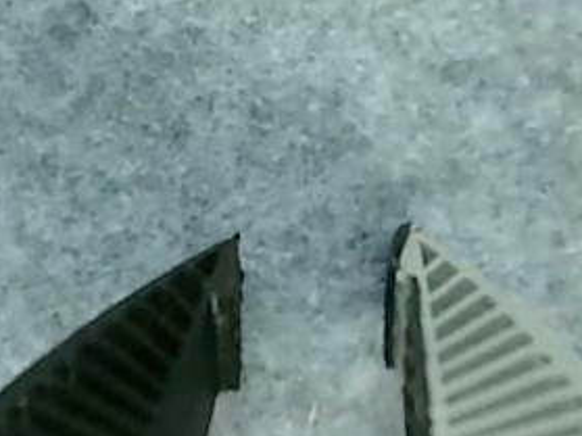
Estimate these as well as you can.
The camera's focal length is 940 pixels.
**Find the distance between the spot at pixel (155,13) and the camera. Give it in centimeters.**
12 cm

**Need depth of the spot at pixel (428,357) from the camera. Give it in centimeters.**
10 cm

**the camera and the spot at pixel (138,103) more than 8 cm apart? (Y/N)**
Y

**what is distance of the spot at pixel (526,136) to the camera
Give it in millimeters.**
121 mm

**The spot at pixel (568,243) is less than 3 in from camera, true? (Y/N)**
N

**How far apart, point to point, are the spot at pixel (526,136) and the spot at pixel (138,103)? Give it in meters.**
0.05 m

